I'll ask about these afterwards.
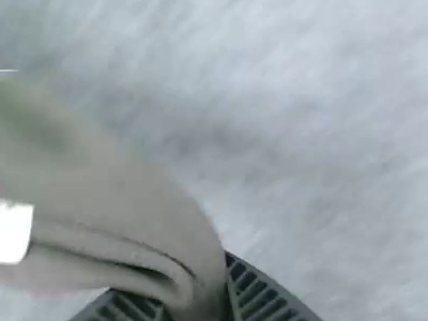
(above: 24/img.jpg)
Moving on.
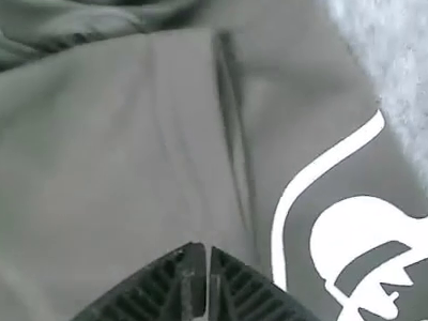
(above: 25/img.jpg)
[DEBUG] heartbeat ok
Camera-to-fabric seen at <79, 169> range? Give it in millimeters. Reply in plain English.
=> It's about 151 mm away.
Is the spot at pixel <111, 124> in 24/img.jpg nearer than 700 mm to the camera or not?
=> Yes.
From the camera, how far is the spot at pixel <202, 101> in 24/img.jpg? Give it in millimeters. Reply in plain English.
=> Looks like 322 mm.
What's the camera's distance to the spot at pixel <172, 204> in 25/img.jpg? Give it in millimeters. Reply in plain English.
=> Looks like 154 mm.
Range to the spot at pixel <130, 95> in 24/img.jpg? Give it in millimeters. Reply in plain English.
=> Looks like 311 mm.
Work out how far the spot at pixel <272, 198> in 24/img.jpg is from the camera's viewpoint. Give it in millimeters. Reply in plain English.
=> That's 328 mm.
